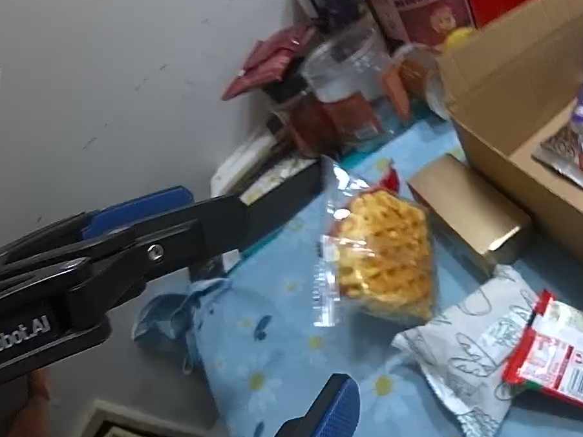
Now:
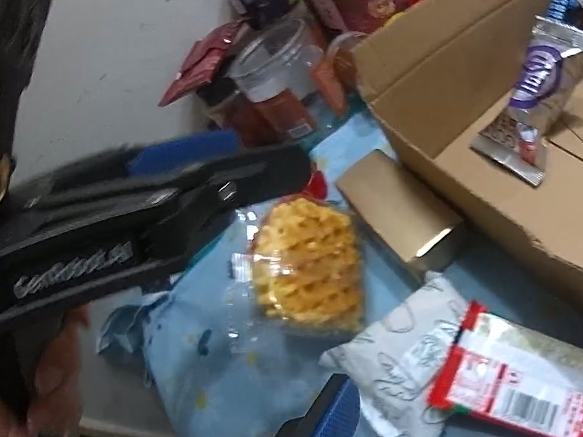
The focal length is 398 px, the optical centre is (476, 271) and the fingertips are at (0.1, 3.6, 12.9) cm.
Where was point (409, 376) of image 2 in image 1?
[486, 353]
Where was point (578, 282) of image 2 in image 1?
out of view
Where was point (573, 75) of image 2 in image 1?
out of view
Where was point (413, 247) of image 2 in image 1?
[486, 241]
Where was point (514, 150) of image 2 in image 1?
[573, 161]
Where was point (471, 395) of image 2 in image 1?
[541, 373]
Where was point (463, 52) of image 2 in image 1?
[530, 69]
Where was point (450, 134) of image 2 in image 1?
[516, 142]
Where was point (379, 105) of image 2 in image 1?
[457, 111]
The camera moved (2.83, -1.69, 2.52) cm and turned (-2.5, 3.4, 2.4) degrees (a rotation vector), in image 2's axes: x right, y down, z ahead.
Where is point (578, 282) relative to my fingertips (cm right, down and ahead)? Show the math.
Match in image 1: out of view, so can't triangulate
Depth ≈ 18.1 cm
Right of the camera ≈ 4.8 cm
Down from the camera ≈ 0.5 cm
From the fingertips = (right, down, depth) - fingertips = (4.8, 0.5, 18.1) - (0.1, 3.6, 12.9) = (4.7, -3.1, 5.2) cm
Would the fingertips close on that exact spot? no
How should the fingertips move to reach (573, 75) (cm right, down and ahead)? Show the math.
Match in image 1: out of view, so can't triangulate
Depth ≈ 25.1 cm
Right of the camera ≈ 6.9 cm
Down from the camera ≈ -13.8 cm
From the fingertips = (right, down, depth) - fingertips = (6.9, -13.8, 25.1) - (0.1, 3.6, 12.9) = (6.8, -17.4, 12.2) cm
Would the fingertips close on that exact spot? no
